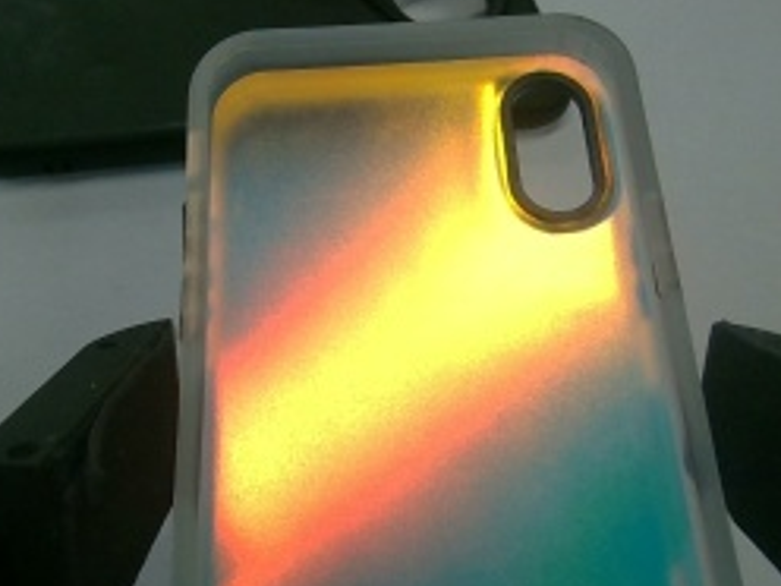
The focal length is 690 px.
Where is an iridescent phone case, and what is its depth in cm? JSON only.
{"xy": [442, 401], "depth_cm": 8.6}
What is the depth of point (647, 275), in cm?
8.8
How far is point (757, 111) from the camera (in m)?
0.219
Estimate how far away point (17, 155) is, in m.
0.160
